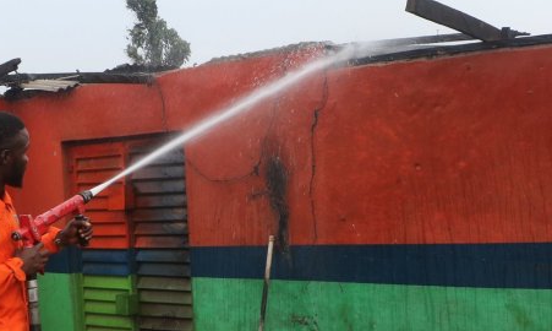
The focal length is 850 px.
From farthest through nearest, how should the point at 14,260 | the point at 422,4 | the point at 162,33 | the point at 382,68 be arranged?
the point at 162,33, the point at 382,68, the point at 422,4, the point at 14,260

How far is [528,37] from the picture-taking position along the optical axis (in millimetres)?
6104

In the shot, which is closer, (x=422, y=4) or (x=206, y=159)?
(x=422, y=4)

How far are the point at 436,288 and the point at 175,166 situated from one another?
2.72 meters

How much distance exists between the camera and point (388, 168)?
6.75 m

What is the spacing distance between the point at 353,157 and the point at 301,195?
57 cm

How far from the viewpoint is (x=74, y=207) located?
161 inches

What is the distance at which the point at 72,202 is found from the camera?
3.98 m

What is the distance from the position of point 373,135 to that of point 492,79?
1.02 meters

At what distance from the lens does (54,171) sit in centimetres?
859

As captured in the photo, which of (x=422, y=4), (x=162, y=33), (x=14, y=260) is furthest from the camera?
(x=162, y=33)

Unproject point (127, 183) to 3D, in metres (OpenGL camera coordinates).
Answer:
(-1.44, -0.17, -8.17)

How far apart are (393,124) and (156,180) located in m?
2.52

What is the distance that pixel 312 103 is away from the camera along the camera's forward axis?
710cm

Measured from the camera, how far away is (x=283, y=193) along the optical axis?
23.8ft

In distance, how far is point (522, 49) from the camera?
6164 millimetres

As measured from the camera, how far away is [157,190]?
318 inches

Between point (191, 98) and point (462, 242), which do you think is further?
point (191, 98)

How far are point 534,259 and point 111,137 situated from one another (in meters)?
4.09

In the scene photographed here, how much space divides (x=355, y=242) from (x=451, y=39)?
5.74 ft

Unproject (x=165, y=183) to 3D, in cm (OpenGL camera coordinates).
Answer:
(-104, -17, -801)

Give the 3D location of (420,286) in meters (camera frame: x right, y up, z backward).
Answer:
(1.11, -0.93, -6.64)

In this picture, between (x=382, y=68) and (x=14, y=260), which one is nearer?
(x=14, y=260)
